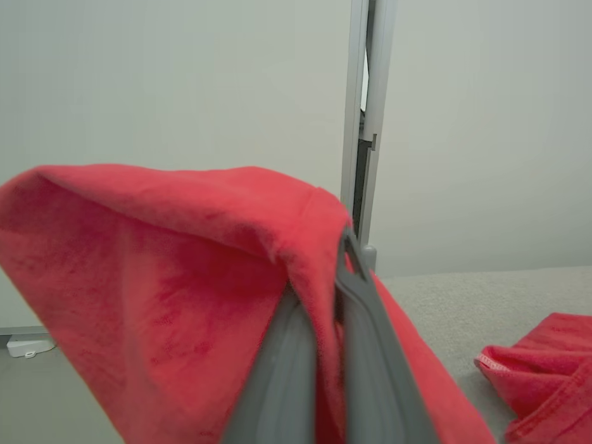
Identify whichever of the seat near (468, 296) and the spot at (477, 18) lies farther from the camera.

spot at (477, 18)

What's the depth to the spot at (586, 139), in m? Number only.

0.624

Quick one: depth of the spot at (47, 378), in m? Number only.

0.707

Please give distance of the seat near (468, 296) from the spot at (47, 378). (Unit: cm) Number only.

85.9

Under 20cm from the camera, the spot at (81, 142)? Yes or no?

no

